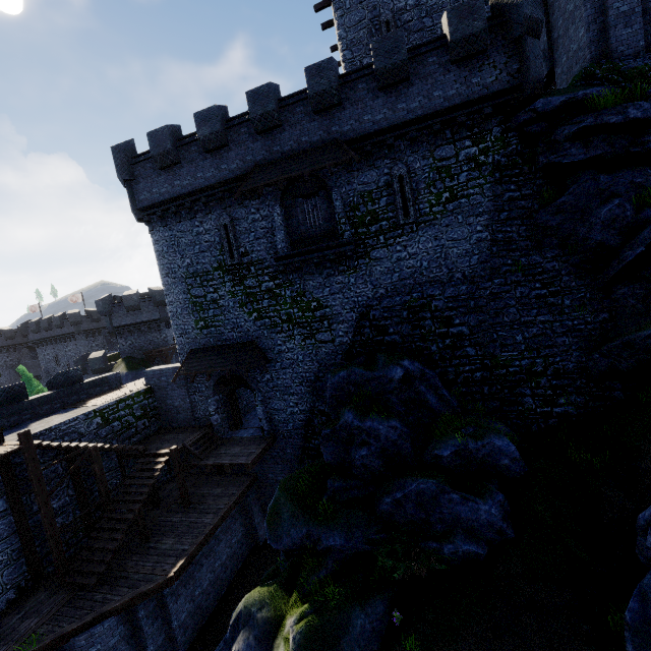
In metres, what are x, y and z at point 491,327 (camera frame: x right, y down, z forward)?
(7.31, 0.07, 14.30)

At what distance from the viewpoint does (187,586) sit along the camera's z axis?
14.2 metres

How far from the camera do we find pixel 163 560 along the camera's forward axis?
44.5 ft

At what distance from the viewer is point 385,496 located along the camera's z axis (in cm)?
1213

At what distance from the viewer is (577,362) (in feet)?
43.2

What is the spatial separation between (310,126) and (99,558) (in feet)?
67.8

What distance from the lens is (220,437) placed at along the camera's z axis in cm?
1880

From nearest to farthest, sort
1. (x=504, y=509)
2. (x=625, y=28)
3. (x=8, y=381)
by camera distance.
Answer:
(x=504, y=509)
(x=625, y=28)
(x=8, y=381)

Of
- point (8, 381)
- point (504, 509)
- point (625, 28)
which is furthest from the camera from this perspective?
point (8, 381)

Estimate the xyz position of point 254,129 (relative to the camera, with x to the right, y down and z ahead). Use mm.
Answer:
(-3412, -9451, 15711)

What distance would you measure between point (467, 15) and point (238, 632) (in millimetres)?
24543

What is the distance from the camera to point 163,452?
16.8 meters

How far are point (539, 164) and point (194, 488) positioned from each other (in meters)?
23.3

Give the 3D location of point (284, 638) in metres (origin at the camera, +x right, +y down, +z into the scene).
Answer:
(-1.37, 10.42, 10.84)

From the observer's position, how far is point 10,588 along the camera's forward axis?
12.8 meters

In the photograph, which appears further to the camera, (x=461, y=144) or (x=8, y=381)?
(x=8, y=381)

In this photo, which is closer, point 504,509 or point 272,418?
point 504,509

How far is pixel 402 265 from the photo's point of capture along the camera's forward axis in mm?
15422

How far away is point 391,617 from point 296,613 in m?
3.12

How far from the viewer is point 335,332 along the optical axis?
55.2 ft

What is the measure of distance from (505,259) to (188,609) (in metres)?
20.4

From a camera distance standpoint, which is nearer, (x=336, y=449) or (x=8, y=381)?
(x=336, y=449)

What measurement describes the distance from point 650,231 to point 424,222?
25.2 feet
